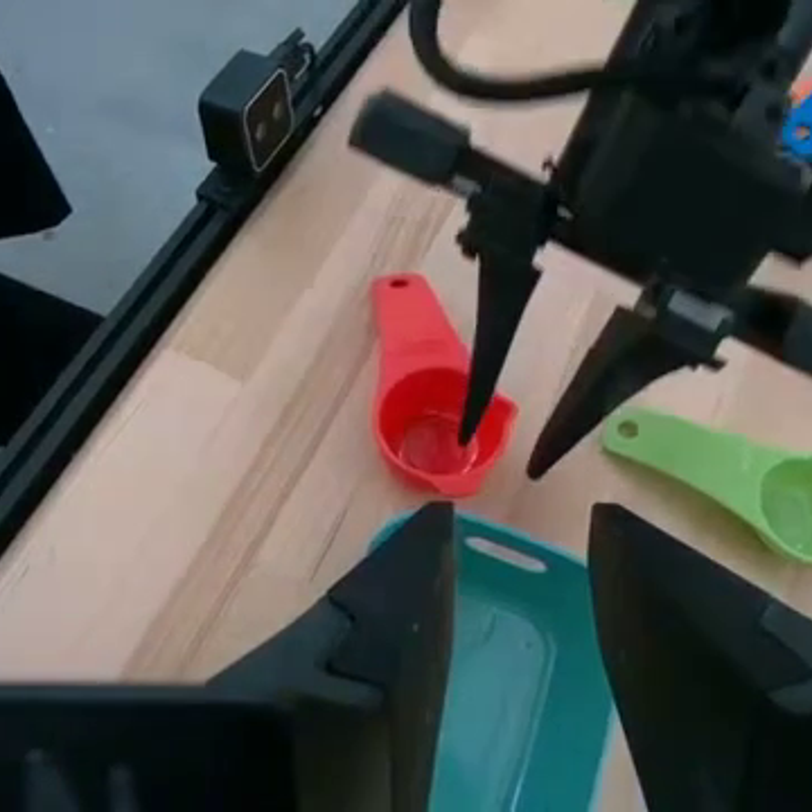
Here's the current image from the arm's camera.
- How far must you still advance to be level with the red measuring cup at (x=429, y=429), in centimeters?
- 24.1 cm more.
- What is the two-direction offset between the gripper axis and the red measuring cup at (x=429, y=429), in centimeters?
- To line the gripper up with the red measuring cup at (x=429, y=429) in its own frame, it should move 2.3 cm left and 8.6 cm down.
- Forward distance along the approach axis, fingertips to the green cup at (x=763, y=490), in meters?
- 0.228 m more.
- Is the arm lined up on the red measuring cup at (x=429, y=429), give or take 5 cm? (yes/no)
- No
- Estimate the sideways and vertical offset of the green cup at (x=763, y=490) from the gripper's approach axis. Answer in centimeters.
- The alignment correction needed for the green cup at (x=763, y=490) in the gripper's frame is 14.3 cm right and 11.4 cm down.
